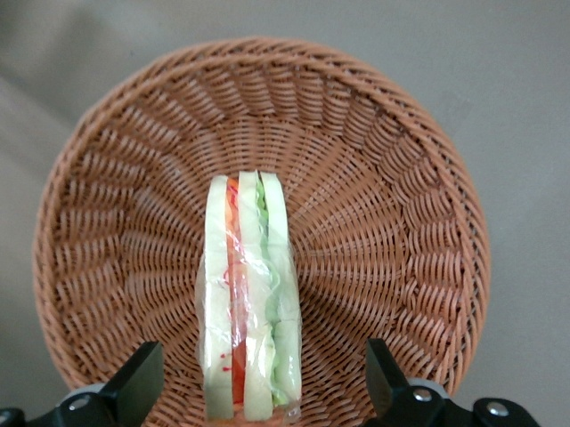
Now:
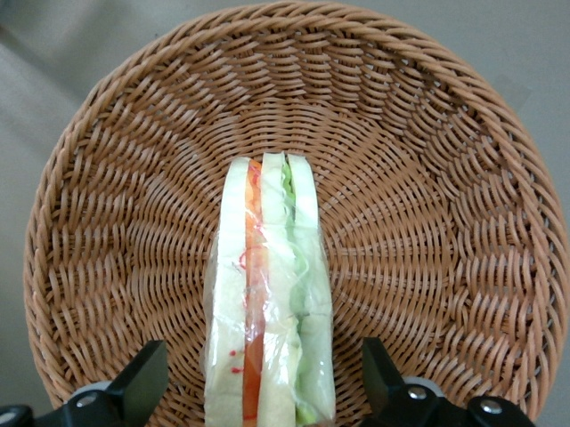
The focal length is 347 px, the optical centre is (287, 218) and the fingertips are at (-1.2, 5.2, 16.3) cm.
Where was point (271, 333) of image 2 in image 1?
[251, 338]
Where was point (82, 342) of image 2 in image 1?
[91, 341]
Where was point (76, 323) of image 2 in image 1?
[84, 325]
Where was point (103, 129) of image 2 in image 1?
[93, 155]
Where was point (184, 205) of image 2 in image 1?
[171, 216]
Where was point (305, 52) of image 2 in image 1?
[273, 81]
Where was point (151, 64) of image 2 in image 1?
[133, 97]
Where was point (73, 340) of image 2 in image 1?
[84, 339]
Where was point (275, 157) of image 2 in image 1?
[250, 176]
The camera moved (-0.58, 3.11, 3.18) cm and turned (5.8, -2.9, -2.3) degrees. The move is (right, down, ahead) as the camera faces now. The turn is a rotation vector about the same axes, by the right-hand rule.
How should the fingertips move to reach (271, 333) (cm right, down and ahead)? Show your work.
Match in image 1: (251, 338)
Lens distortion: small
Corrected for the turn = (251, 338) rotated by (-5.8, 2.9, 2.3) degrees = (262, 377)
Shift in y = 377 − 333 = 44 px
Pixels from centre = 377 − 218 = 159 px
Depth = (focal length × move down − pixels from centre × move ahead) ÷ shift = (347 × 3.11 − 159 × 3.18) ÷ 44 = (1079.17 − 505.62) ÷ 44 = 573.55 ÷ 44 = 13.0 cm
Right of the camera = (x − centre x) × depth ÷ focal length = (271 − 287) × 13.0 ÷ 347 = -0.6 cm
Down from the camera = (y − centre y) × depth ÷ focal length = (333 − 218) × 13.0 ÷ 347 = 4.3 cm
From the fingertips = (right, down, depth) − fingertips = (-0.6, 4.3, 13.0) − (-1.2, 5.2, 16.3) = (0.6, -0.9, -3.3) cm
Is that point where the fingertips would close? maybe
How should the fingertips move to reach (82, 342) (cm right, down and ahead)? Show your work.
Match in image 1: (91, 341)
Lens distortion: small
Corrected for the turn = (91, 341) rotated by (-5.8, 2.9, 2.3) degrees = (101, 370)
Shift in y = 370 − 342 = 28 px
Pixels from centre = 370 − 218 = 152 px
Depth = (focal length × move down − pixels from centre × move ahead) ÷ shift = (347 × 3.11 − 152 × 3.18) ÷ 28 = (1079.17 − 483.36) ÷ 28 = 595.81 ÷ 28 = 21.3 cm
Right of the camera = (x − centre x) × depth ÷ focal length = (82 − 287) × 21.3 ÷ 347 = -12.6 cm
Down from the camera = (y − centre y) × depth ÷ focal length = (342 − 218) × 21.3 ÷ 347 = 7.6 cm
From the fingertips = (right, down, depth) − fingertips = (-12.6, 7.6, 21.3) − (-1.2, 5.2, 16.3) = (-11.4, 2.4, 5.0) cm
Is that point where the fingertips would close? no
